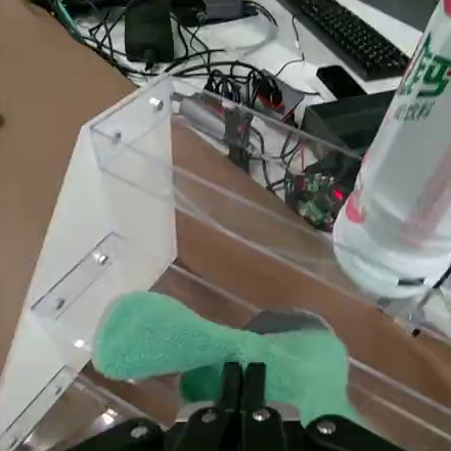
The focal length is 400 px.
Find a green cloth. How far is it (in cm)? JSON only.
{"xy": [150, 335], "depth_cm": 15.7}
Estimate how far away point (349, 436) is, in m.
0.098
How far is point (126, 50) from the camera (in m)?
0.676
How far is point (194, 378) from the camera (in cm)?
15.7
